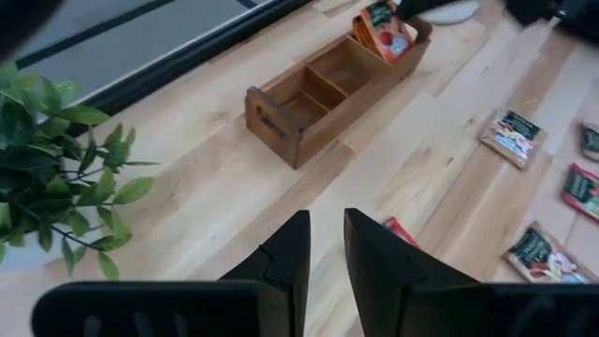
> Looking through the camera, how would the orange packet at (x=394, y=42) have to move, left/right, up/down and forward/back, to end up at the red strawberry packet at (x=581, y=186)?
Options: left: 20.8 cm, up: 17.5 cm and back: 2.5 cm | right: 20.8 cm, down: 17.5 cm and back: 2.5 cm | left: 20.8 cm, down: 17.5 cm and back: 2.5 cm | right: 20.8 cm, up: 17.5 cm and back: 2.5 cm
right: 20.8 cm, down: 17.5 cm and back: 2.5 cm
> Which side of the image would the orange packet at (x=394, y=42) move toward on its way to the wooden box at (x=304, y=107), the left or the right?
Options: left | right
left
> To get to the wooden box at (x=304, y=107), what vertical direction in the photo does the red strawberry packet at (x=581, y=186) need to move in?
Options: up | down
up
